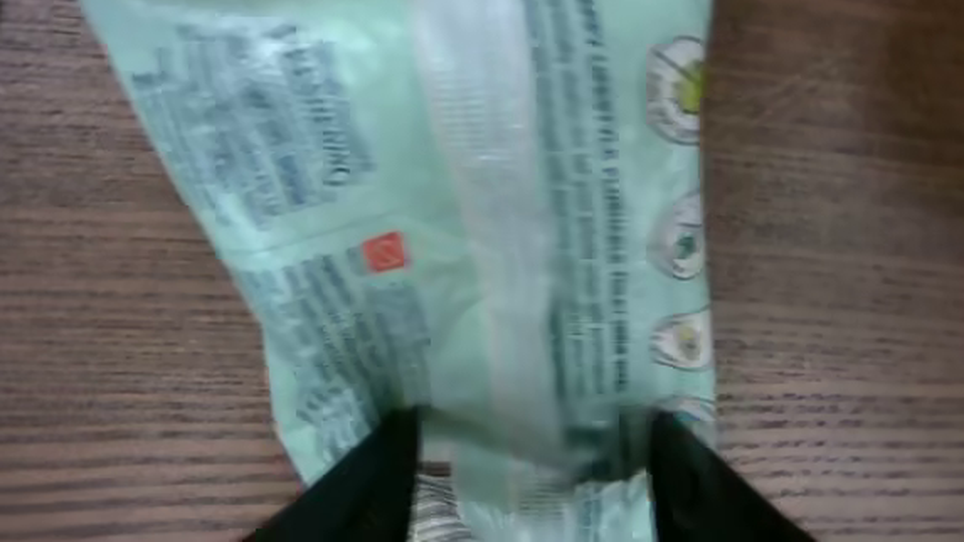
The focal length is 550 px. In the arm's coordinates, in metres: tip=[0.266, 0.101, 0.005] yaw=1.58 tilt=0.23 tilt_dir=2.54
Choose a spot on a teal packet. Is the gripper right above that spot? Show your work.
Teal packet: pixel (416, 98)
Where the gripper would land: (532, 437)
Error right in the picture ≈ -0.016 m
Error up in the picture ≈ 0.057 m
Picture right, in the arm's axes = (cos(yaw), sin(yaw)) = (cos(1.58), sin(1.58)) = (-0.009, 1.000)
Picture up, in the arm's axes = (-sin(yaw), cos(yaw)) = (-1.000, -0.009)
Move = error right × picture right + error up × picture up = -0.016 × (-0.009, 1.000) + 0.057 × (-1.000, -0.009) = (-0.057, -0.017) m
New position = tip + move = (0.266, 0.101) + (-0.057, -0.017) = (0.209, 0.084) m
Distance to move = √((-0.057)² + (-0.017)²) = 0.059 m
Lined up (within 0.02 m)? 0.059 ≥ 0.02, so no
